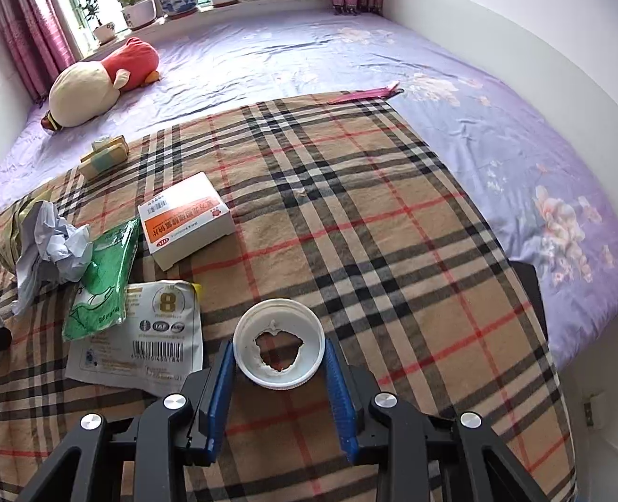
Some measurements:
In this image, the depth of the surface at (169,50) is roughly 42.7 inches.
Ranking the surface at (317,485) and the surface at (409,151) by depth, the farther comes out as the surface at (409,151).
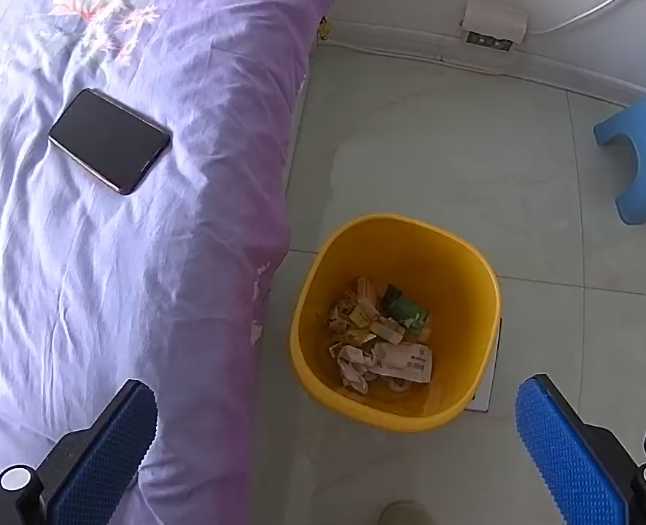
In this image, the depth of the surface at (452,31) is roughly 35.1 inches.
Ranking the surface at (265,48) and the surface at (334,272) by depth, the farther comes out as the surface at (334,272).
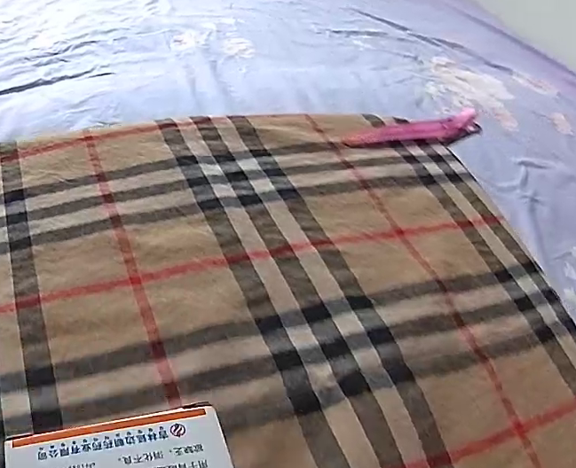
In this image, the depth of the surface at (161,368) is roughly 5.7 inches.
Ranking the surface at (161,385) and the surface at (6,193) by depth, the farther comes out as the surface at (6,193).
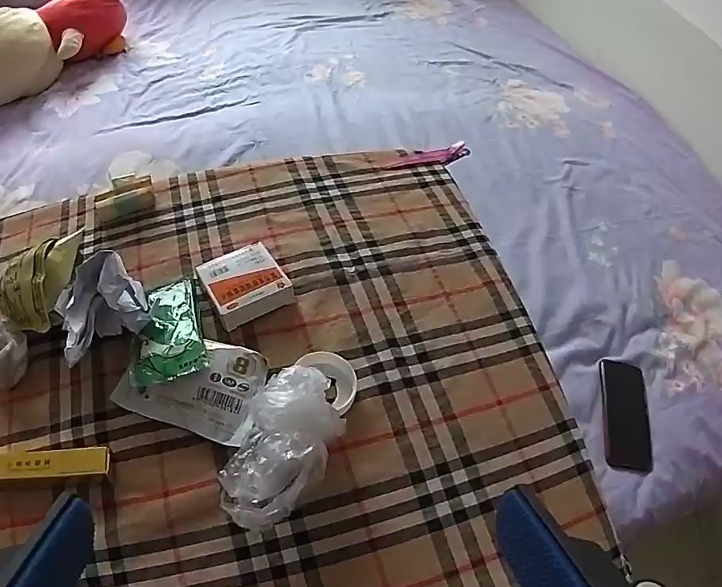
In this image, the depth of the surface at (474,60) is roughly 45.1 inches.
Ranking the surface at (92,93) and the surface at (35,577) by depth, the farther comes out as the surface at (92,93).
